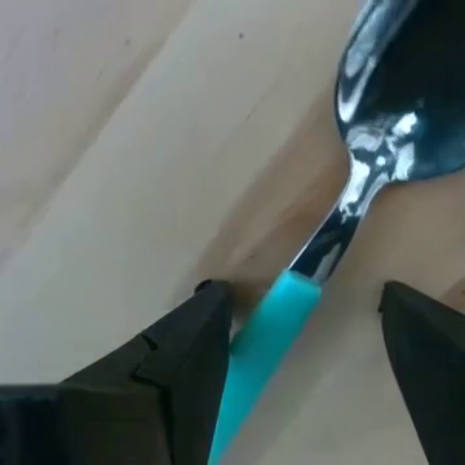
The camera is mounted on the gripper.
(1) Give the two-axis move, ignoring depth, that centers the gripper on the utensil. Report lengths in centimetres. Format: JSON Positive means right and up.
Solution: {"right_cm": 2.2, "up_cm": 5.7}
(2) Should the TCP slide left or right to align with the turquoise handle? Format: JSON
Solution: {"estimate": "left"}
